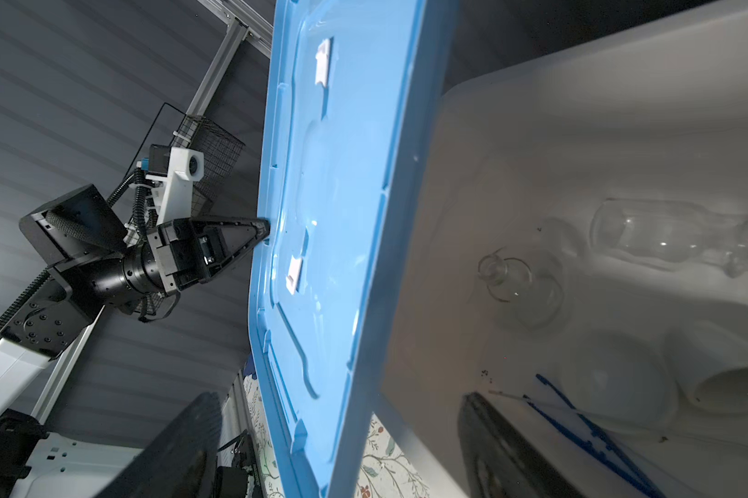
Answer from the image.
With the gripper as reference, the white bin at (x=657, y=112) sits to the right.
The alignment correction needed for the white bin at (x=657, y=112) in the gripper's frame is 7.4 inches to the right and 2.6 inches up.
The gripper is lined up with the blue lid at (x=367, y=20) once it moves 0.5 inches to the right and 4.1 inches up.
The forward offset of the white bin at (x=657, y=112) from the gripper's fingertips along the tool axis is 5.0 inches.
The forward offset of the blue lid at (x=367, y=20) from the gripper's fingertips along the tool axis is 3.7 inches.
